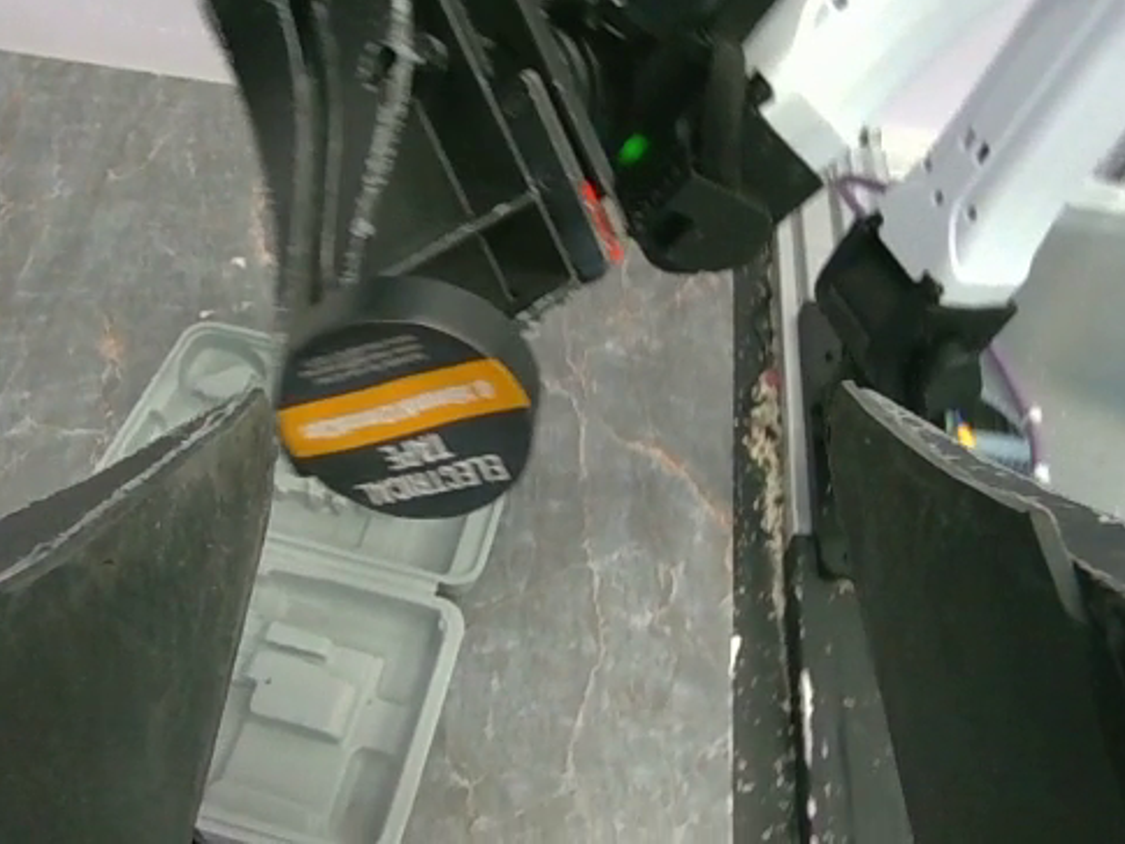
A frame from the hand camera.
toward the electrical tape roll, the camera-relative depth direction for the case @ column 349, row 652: closer
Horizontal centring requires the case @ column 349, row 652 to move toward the right.
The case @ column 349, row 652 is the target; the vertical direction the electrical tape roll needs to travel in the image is down.
